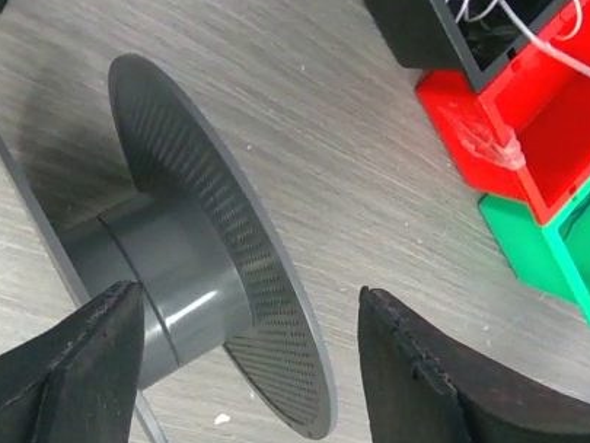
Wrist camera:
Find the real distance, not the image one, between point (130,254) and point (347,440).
It comes to 34.3 centimeters.
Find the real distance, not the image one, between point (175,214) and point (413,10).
It comes to 21.9 centimeters.
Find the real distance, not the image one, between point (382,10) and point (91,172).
It comes to 21.5 centimeters.
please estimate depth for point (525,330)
60.6 centimeters.
